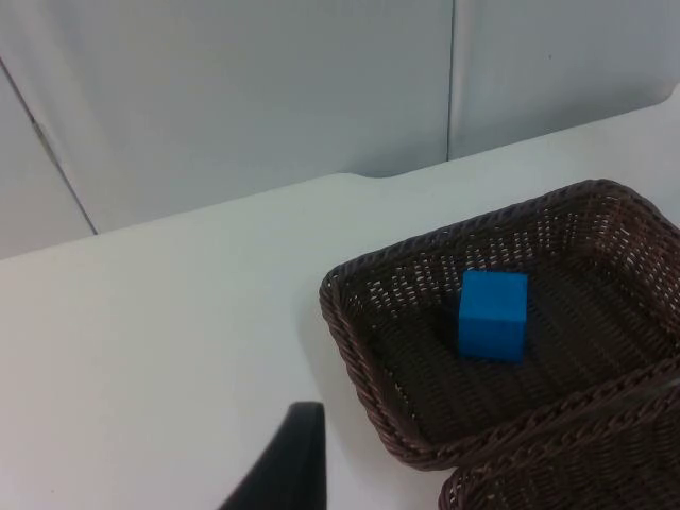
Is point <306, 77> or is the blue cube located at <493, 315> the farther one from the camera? point <306, 77>
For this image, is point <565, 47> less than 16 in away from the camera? no
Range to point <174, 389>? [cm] roughly 55 cm
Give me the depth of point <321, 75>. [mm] roughly 629 mm
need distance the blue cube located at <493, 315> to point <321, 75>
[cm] roughly 29 cm
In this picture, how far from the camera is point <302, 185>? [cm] roughly 71 cm
